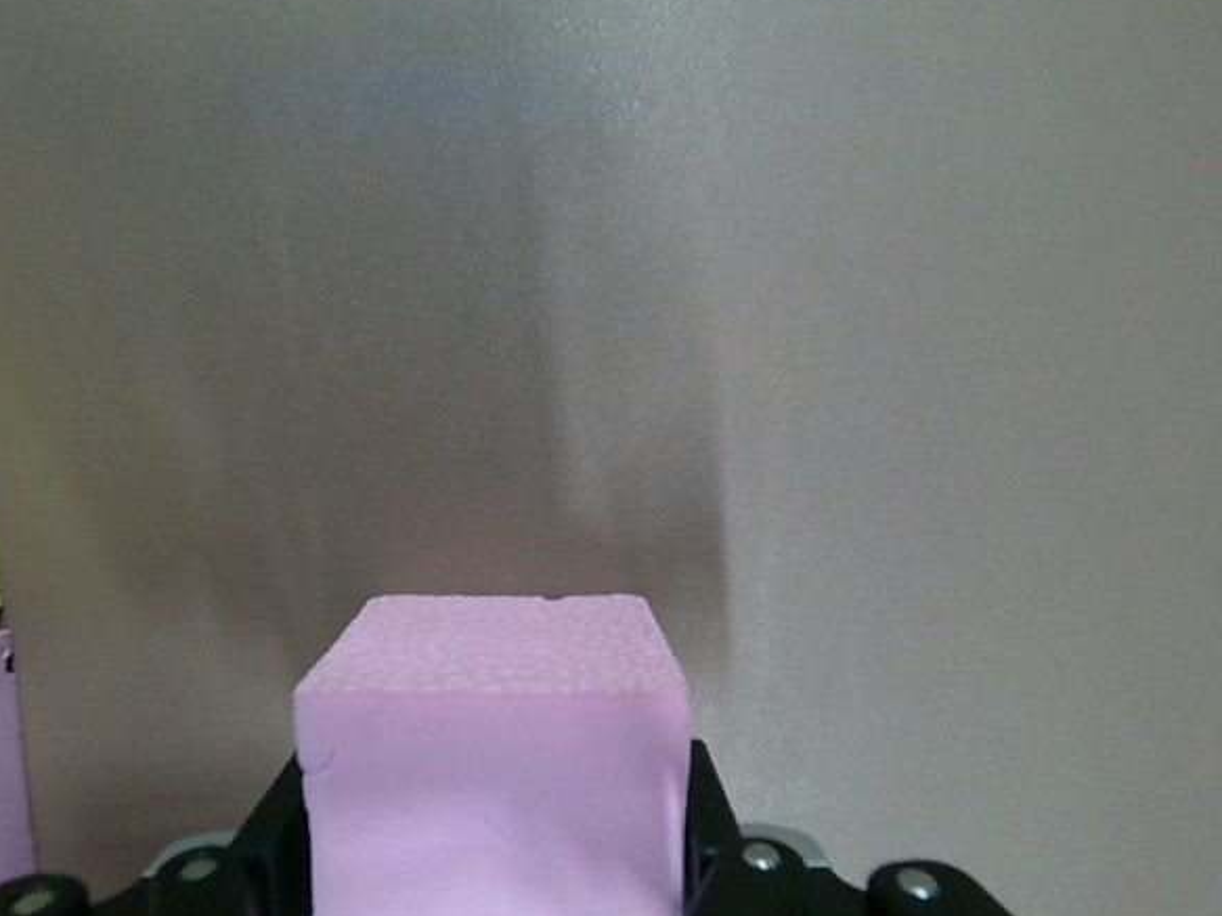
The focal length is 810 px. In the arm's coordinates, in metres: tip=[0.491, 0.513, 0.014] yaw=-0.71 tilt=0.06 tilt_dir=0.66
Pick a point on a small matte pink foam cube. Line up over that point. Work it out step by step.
Small matte pink foam cube: at (493, 774)
Going straight down, the gripper lands at: (502, 770)
Error right in the picture ≈ 0.001 m
Error up in the picture ≈ 0.020 m
Picture right, in the arm's axes = (cos(yaw), sin(yaw)) = (cos(-0.71), sin(-0.71)) = (0.758, -0.652)
Picture up, in the arm's axes = (-sin(yaw), cos(yaw)) = (0.652, 0.758)
Move = error right × picture right + error up × picture up = 0.001 × (0.758, -0.652) + 0.020 × (0.652, 0.758) = (0.014, 0.015) m
Goal = tip + move = (0.491, 0.513) + (0.014, 0.015) = (0.505, 0.528) m
Distance to move = √(0.014² + 0.015²) = 0.021 m
Lined up to begin with (within 0.02 m)? 0.021 ≥ 0.02, so no
